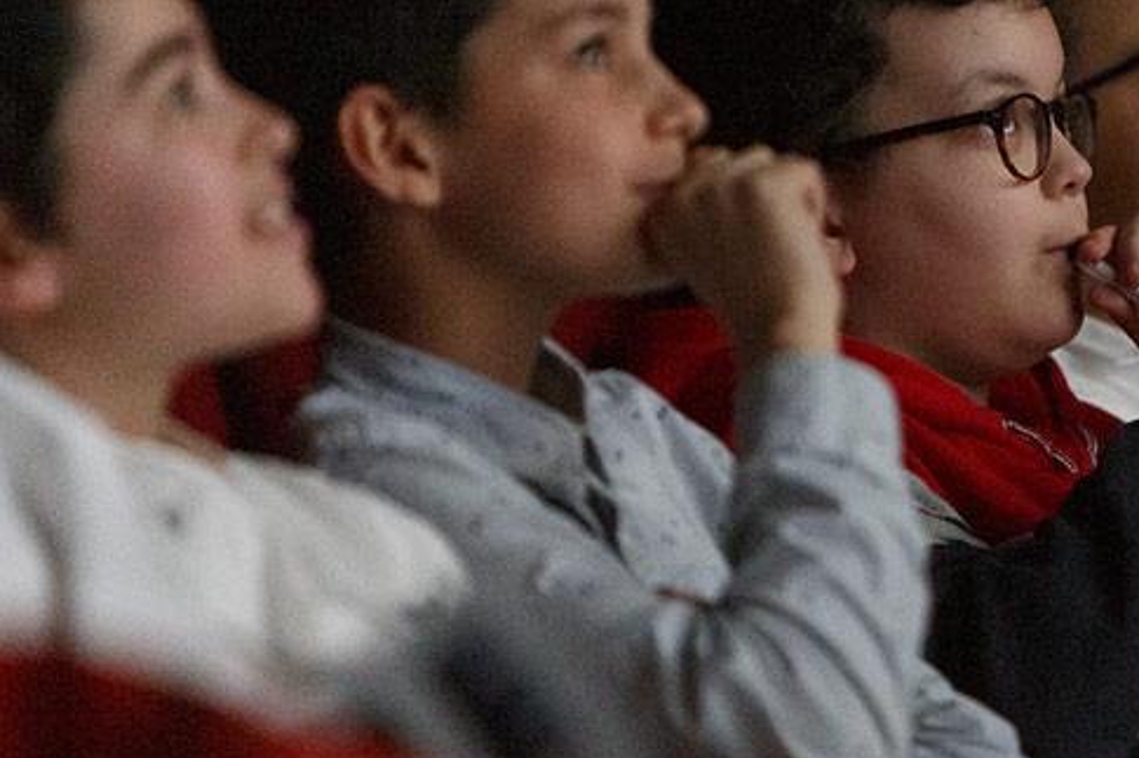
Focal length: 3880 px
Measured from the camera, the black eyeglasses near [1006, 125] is 1.61m away.
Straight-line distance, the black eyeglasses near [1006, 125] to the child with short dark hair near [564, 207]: 0.23m.
